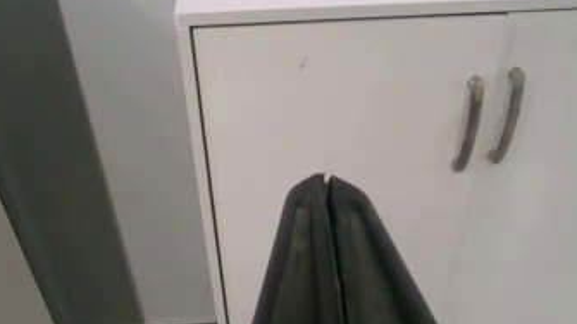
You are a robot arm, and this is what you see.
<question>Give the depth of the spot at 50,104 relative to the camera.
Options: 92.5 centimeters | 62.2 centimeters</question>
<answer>62.2 centimeters</answer>
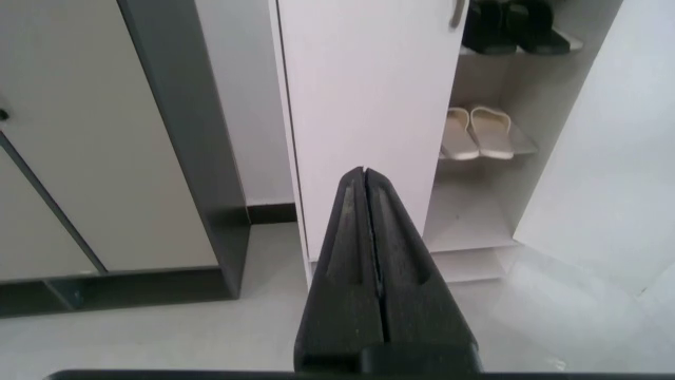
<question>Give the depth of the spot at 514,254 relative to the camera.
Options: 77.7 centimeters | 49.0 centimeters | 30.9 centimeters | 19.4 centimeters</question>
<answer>77.7 centimeters</answer>
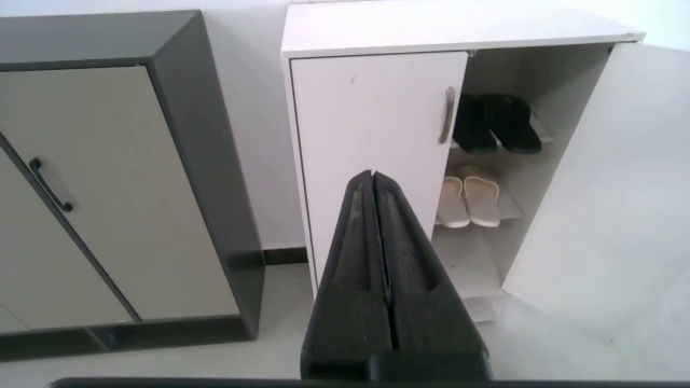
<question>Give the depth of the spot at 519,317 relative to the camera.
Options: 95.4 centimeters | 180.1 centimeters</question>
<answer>95.4 centimeters</answer>
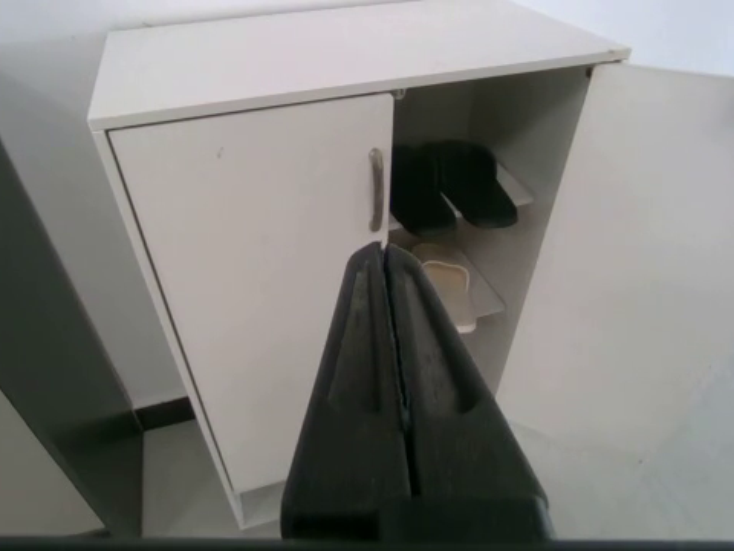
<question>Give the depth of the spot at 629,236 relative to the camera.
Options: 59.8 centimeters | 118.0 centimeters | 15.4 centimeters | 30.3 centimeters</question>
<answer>59.8 centimeters</answer>
